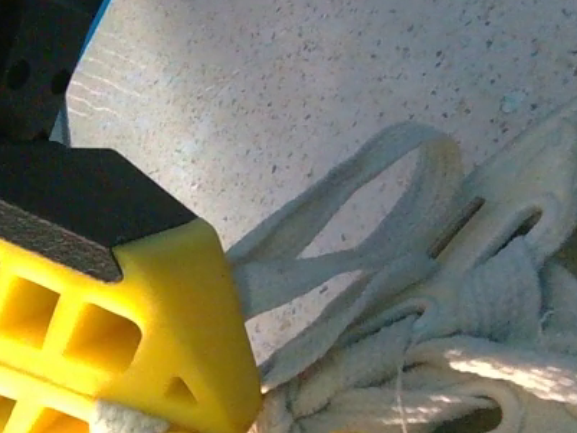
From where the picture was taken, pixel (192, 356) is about 9 cm away.
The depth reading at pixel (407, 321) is 11 cm.
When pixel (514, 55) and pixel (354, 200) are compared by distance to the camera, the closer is pixel (514, 55).
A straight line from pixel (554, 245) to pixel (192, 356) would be 7 cm long.
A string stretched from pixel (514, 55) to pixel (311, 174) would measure 9 cm.
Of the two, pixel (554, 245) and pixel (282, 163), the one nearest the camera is pixel (554, 245).
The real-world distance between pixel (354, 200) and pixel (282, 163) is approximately 5 cm.
